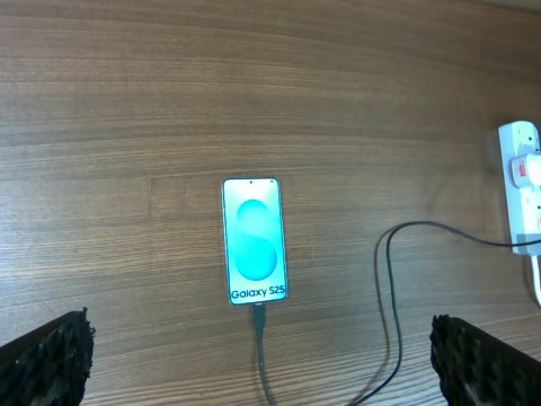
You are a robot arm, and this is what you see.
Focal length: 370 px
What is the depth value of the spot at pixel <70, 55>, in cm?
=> 40.0
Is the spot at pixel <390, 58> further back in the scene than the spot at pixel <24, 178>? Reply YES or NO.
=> YES.
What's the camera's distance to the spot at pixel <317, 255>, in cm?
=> 46.0
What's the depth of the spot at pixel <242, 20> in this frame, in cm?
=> 46.8
